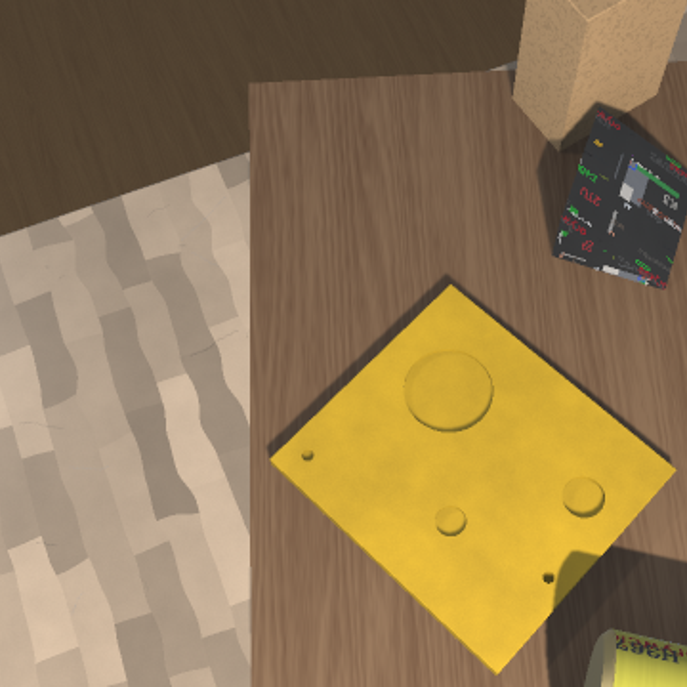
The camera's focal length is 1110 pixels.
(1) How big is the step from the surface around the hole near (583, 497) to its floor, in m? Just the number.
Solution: 0.004
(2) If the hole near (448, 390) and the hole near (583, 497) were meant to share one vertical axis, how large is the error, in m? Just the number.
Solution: 0.097
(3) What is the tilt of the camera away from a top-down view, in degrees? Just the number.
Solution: 24
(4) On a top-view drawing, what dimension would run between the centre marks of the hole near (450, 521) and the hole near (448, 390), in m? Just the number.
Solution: 0.077
